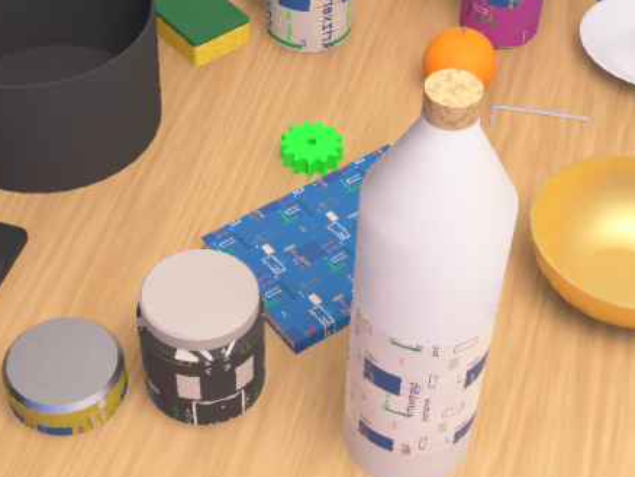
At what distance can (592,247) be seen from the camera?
3.176ft

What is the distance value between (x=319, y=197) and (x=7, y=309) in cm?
26.1

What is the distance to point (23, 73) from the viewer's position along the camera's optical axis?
1100 millimetres

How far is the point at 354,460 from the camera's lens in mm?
831

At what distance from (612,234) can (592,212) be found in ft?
0.078

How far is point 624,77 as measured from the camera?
1.084 metres

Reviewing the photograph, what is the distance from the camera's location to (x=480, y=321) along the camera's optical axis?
70.6cm

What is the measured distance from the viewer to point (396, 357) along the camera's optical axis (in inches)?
28.38

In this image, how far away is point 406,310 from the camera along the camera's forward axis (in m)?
0.688

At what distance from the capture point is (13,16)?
109.5 centimetres

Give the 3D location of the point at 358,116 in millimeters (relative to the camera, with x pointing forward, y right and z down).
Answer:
(1075, 36, -107)

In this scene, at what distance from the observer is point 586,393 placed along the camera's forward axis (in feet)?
2.877

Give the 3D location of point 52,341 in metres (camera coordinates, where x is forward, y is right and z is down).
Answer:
(0.853, -0.186, 0.073)

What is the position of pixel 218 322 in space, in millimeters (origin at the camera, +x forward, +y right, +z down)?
(786, -64, 54)
